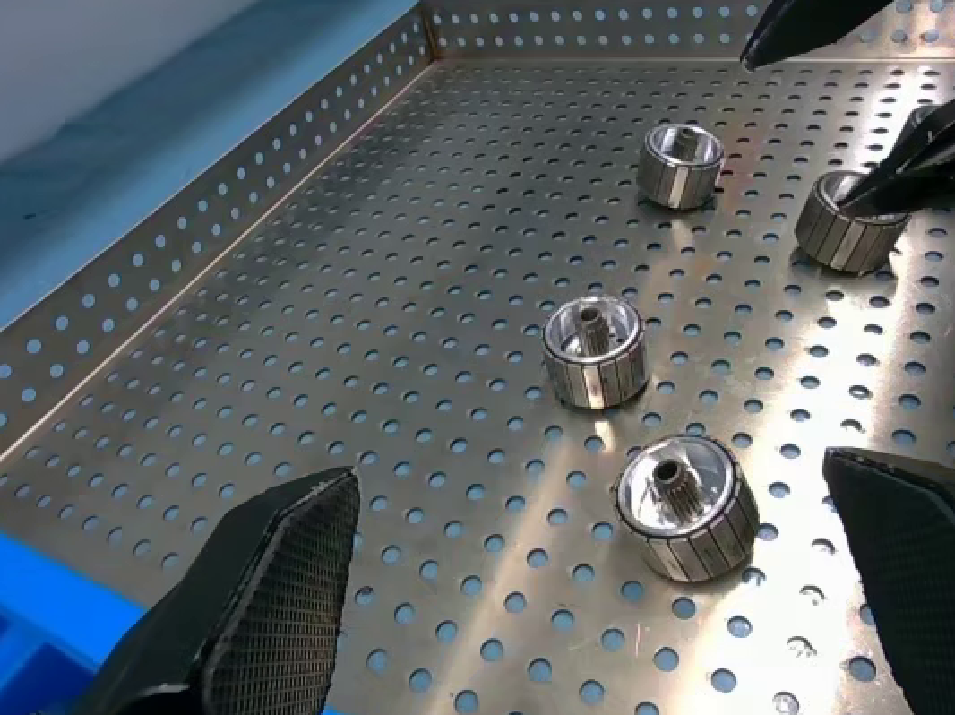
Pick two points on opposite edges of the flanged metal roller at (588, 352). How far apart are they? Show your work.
Physical span: about 3.3 cm
Edges: (546, 356), (644, 348)
Span in pixels = sqrt((644 - 546)^2 + (356 - 348)^2) = 98 px
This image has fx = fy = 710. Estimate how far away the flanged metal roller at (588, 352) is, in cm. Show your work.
Distance = focal length * physical span / span in pixels = 710 * 3.3 / 98 = 23.9 cm
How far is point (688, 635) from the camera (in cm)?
19.2
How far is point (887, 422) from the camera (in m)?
0.226
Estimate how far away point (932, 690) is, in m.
0.078
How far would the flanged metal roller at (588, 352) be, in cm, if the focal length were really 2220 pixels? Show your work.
Distance = focal length * physical span / span in pixels = 2220 * 3.3 / 98 = 74.8 cm
